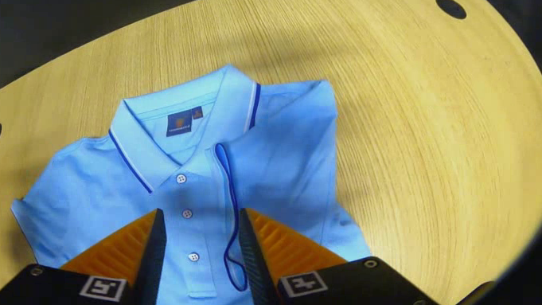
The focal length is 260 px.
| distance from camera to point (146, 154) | 223 mm |
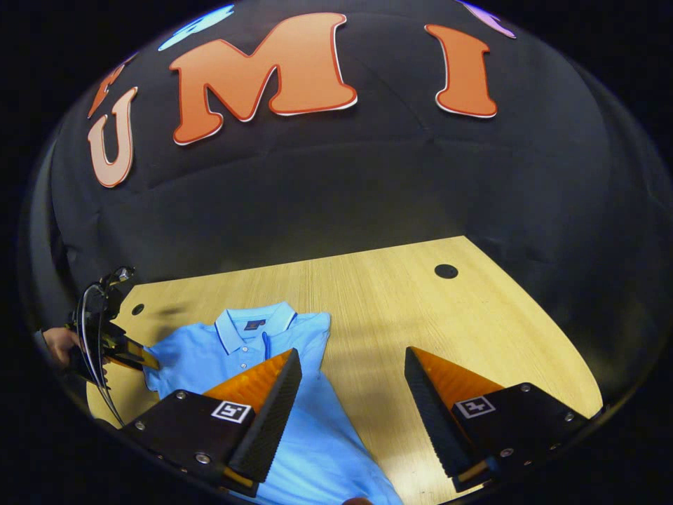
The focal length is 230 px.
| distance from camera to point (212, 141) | 325 mm |
